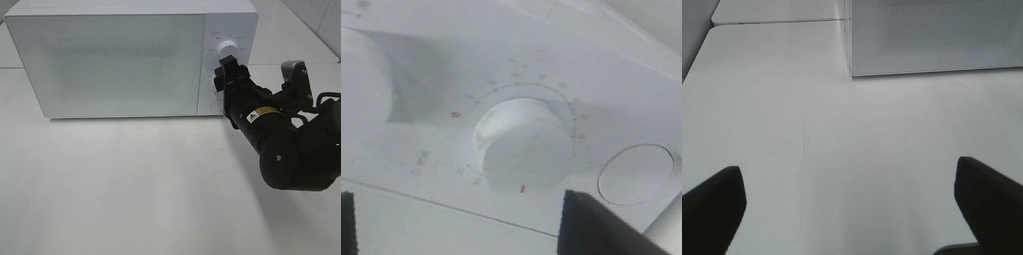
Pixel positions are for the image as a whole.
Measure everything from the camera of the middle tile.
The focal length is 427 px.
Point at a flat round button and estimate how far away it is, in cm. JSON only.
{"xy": [636, 174], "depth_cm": 18.9}
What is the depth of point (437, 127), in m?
0.166
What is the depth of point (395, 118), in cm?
16.2
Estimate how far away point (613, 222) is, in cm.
9.8
